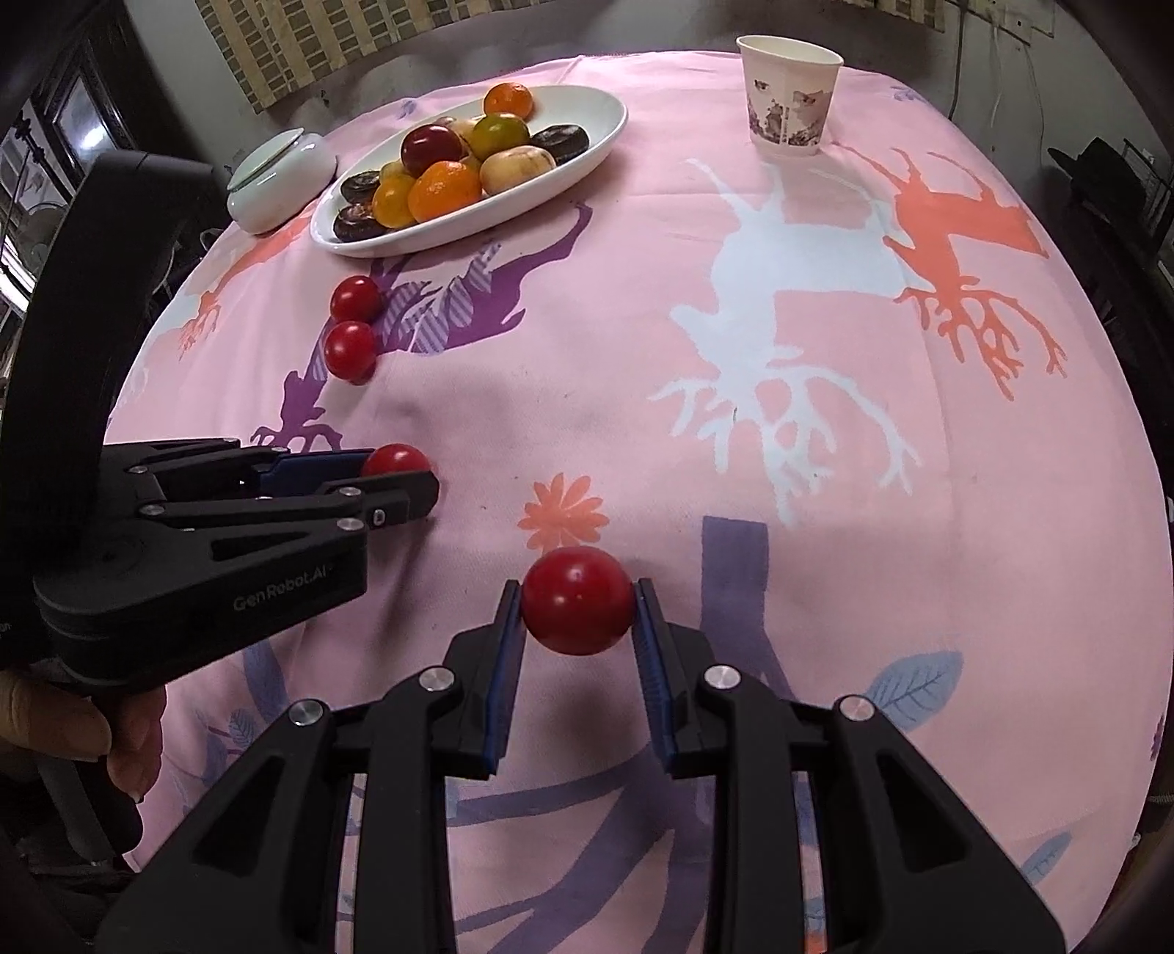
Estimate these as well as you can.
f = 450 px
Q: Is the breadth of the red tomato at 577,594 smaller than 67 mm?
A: yes
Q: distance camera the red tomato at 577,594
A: 104 mm
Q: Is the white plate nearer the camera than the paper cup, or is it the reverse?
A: the paper cup
